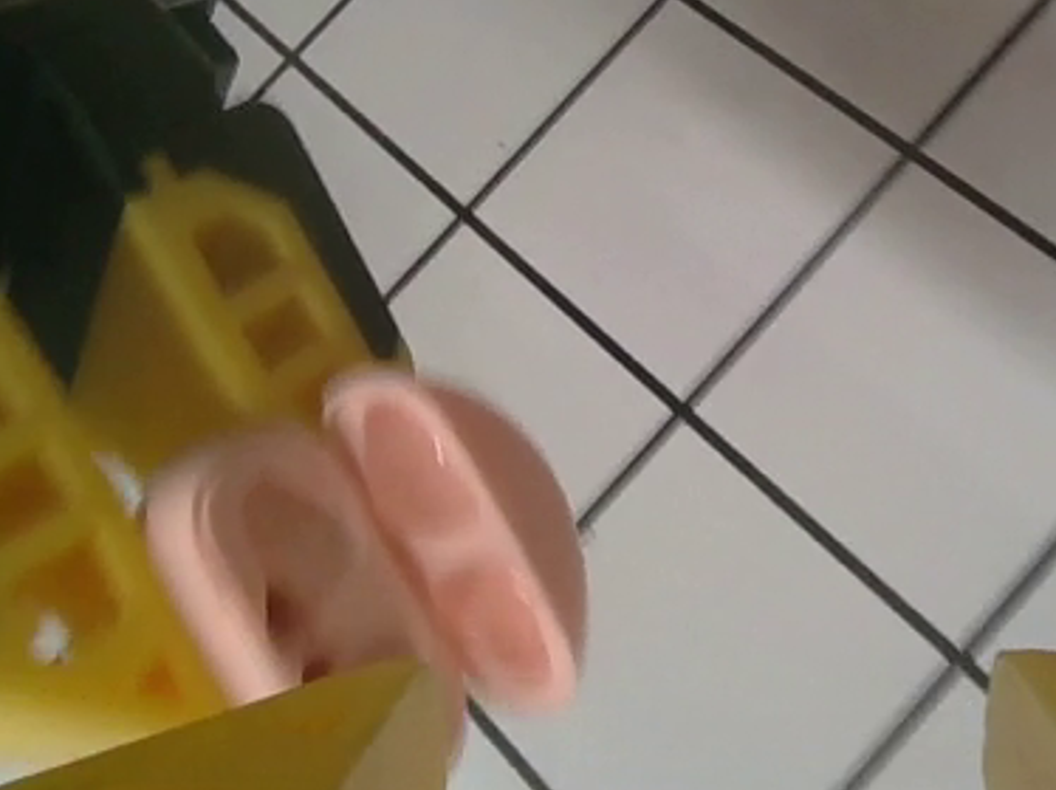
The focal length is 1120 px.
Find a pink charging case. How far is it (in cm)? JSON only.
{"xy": [410, 531], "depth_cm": 13.6}
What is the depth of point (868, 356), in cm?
31.0
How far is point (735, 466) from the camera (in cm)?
31.0
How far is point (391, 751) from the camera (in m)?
0.080
